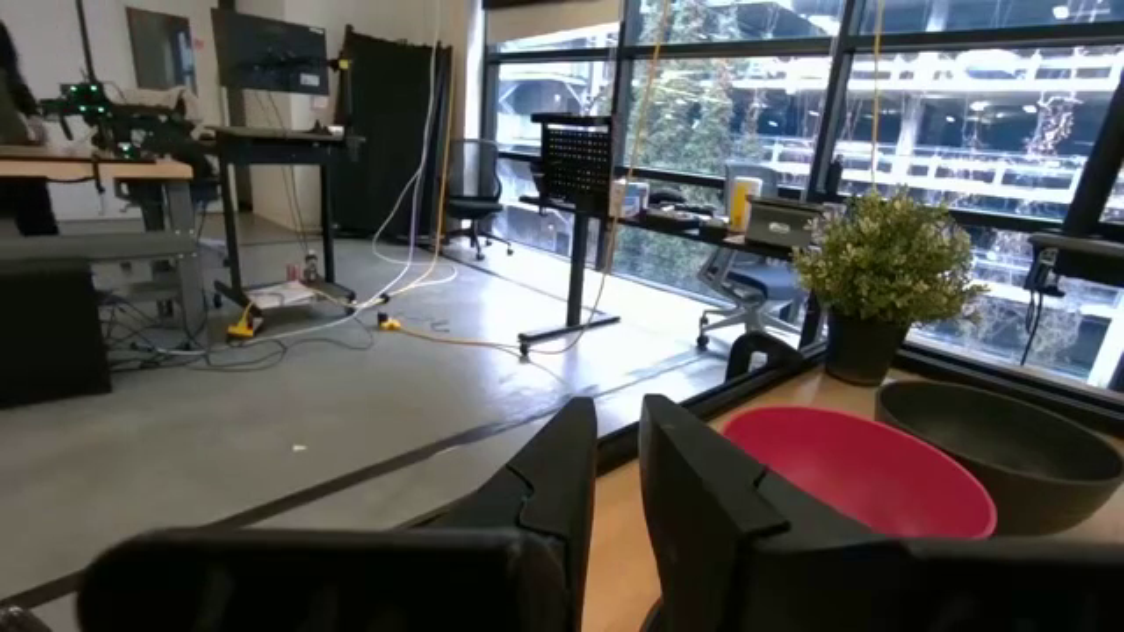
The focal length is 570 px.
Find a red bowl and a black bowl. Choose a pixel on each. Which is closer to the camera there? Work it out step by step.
Red bowl: pixel (871, 471), depth ≈ 39.1 cm
Black bowl: pixel (1031, 481), depth ≈ 35.0 cm
Comparison: 35.0 < 39.1
Answer: black bowl
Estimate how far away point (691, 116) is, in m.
3.789
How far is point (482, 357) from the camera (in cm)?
289.1
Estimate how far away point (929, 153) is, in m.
2.963
